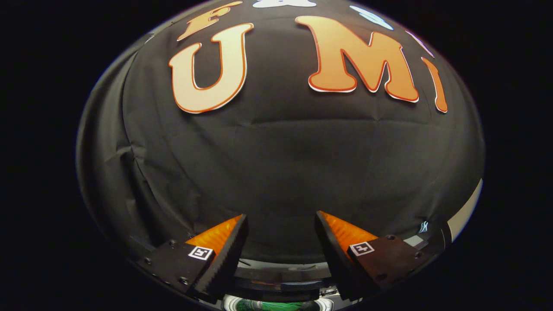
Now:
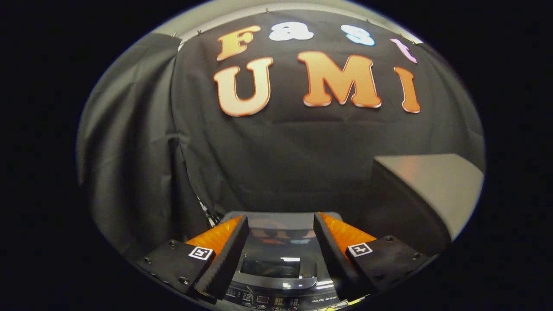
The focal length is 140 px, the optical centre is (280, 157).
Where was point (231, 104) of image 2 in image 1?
[188, 96]
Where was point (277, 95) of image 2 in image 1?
[259, 76]
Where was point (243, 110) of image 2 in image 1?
[205, 104]
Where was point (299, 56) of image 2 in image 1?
[297, 19]
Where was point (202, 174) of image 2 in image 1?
[171, 193]
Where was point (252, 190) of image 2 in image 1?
[235, 215]
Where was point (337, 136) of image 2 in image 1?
[361, 145]
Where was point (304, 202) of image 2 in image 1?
[304, 229]
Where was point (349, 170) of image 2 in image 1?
[370, 192]
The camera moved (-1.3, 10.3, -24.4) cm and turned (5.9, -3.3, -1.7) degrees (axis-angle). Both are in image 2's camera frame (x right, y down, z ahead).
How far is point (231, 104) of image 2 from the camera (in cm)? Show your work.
Same point in image 1: (188, 96)
Lens distortion: too large to triangulate
Estimated depth ≈ 59.1 cm
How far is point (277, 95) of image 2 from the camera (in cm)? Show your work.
Same point in image 1: (259, 76)
Lens distortion: too large to triangulate
Estimated depth ≈ 54.8 cm
